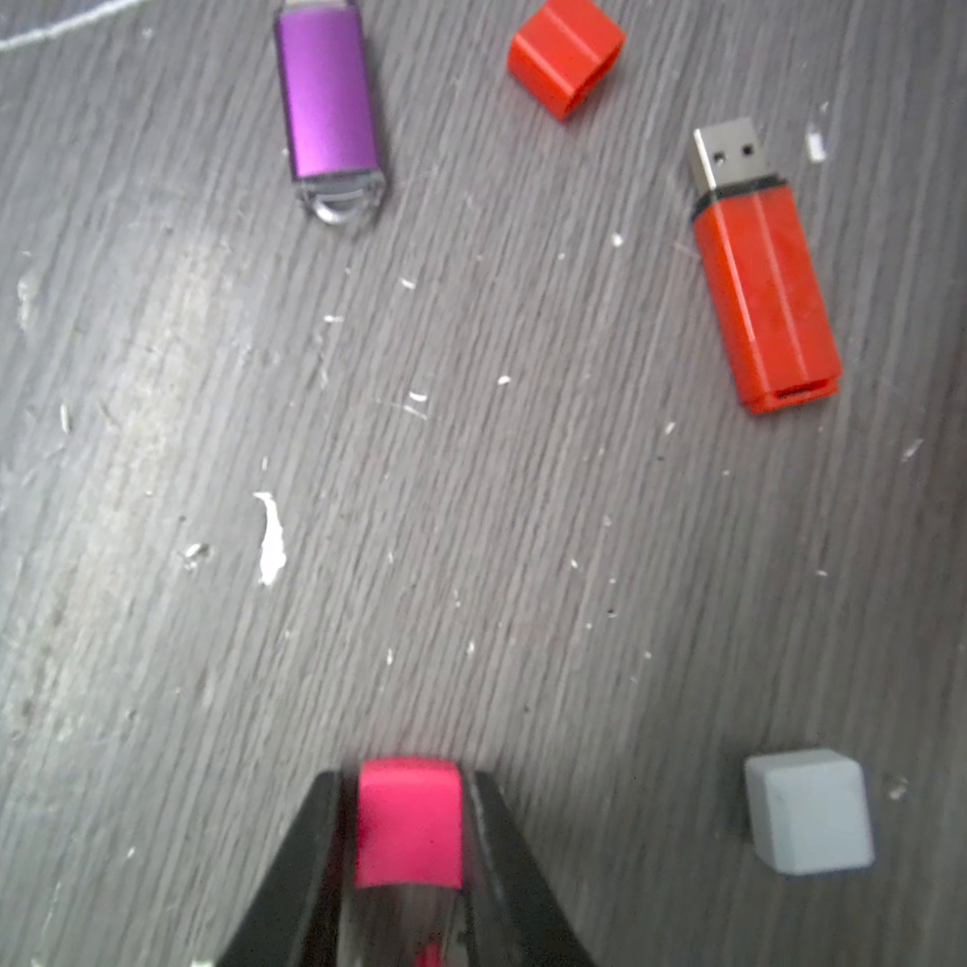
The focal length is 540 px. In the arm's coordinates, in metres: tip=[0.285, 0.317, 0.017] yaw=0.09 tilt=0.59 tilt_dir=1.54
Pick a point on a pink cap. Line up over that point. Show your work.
Pink cap: at (409, 838)
Where the gripper would land: (417, 796)
Offset right in the picture ≈ -0.002 m
Offset up in the picture ≈ -0.003 m
Picture right, in the arm's axes = (cos(yaw), sin(yaw)) = (cos(0.09), sin(0.09)) = (0.996, 0.090)
Picture up, in the arm's axes = (-sin(yaw), cos(yaw)) = (-0.090, 0.996)
Move = offset right * picture right + offset up * picture up = -0.002 * (0.996, 0.090) + (-0.003) * (-0.090, 0.996) = (-0.002, -0.003) m
New position = tip + move = (0.285, 0.317) + (-0.002, -0.003) = (0.283, 0.314) m
Distance to move = sqrt((-0.002)^2 + (-0.003)^2) = 0.004 m
Lined up to begin with (within 0.02 m)? 0.004 < 0.02, so yes
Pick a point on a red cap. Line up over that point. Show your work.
Red cap: at (566, 54)
Where the gripper would land: (417, 796)
Offset right in the picture ≈ 0.027 m
Offset up in the picture ≈ 0.129 m
Picture right, in the arm's axes = (cos(yaw), sin(yaw)) = (cos(0.09), sin(0.09)) = (0.996, 0.090)
Picture up, in the arm's axes = (-sin(yaw), cos(yaw)) = (-0.090, 0.996)
Move = offset right * picture right + offset up * picture up = 0.027 * (0.996, 0.090) + 0.129 * (-0.090, 0.996) = (0.015, 0.131) m
New position = tip + move = (0.285, 0.317) + (0.015, 0.131) = (0.300, 0.448) m
Distance to move = sqrt(0.015^2 + 0.131^2) = 0.132 m
Lined up to begin with (within 0.02 m)? 0.132 >= 0.02, so no
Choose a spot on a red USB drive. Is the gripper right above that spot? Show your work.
Red USB drive: at (765, 292)
Where the gripper would land: (417, 796)
Offset right in the picture ≈ 0.063 m
Offset up in the picture ≈ 0.086 m
Picture right, in the arm's axes = (cos(yaw), sin(yaw)) = (cos(0.09), sin(0.09)) = (0.996, 0.090)
Picture up, in the arm's axes = (-sin(yaw), cos(yaw)) = (-0.090, 0.996)
Move = offset right * picture right + offset up * picture up = 0.063 * (0.996, 0.090) + 0.086 * (-0.090, 0.996) = (0.055, 0.091) m
New position = tip + move = (0.285, 0.317) + (0.055, 0.091) = (0.340, 0.408) m
Distance to move = sqrt(0.055^2 + 0.091^2) = 0.106 m
Lined up (within 0.02 m)? 0.106 >= 0.02, so no
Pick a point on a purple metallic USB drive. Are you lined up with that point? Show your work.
Purple metallic USB drive: at (328, 110)
Where the gripper would land: (417, 796)
Offset right in the picture ≈ -0.019 m
Offset up in the picture ≈ 0.117 m
Picture right, in the arm's axes = (cos(yaw), sin(yaw)) = (cos(0.09), sin(0.09)) = (0.996, 0.090)
Picture up, in the arm's axes = (-sin(yaw), cos(yaw)) = (-0.090, 0.996)
Move = offset right * picture right + offset up * picture up = -0.019 * (0.996, 0.090) + 0.117 * (-0.090, 0.996) = (-0.029, 0.115) m
New position = tip + move = (0.285, 0.317) + (-0.029, 0.115) = (0.256, 0.432) m
Distance to move = sqrt((-0.029)^2 + 0.115^2) = 0.119 m
Lined up (within 0.02 m)? 0.119 >= 0.02, so no
